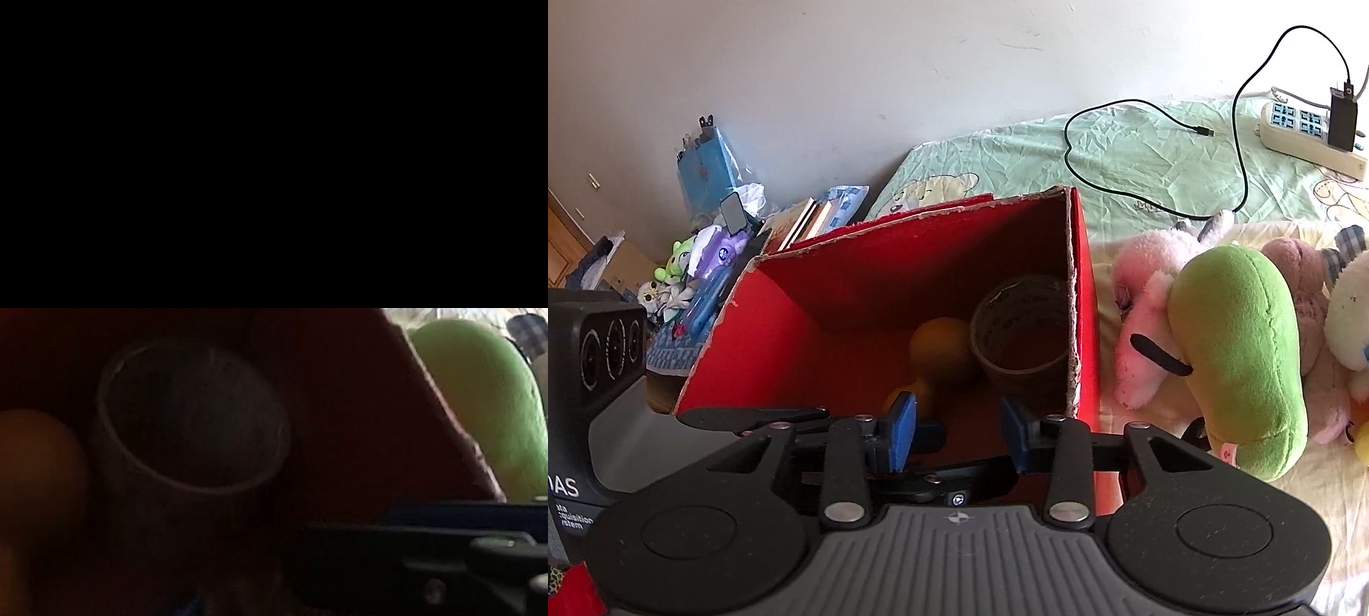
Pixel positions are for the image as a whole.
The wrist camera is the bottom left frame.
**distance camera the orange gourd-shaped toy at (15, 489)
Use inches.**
7.6

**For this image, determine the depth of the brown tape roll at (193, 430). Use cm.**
28.3

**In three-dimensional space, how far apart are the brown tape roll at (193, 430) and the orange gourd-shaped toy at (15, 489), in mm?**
106

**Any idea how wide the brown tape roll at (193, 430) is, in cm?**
8.3

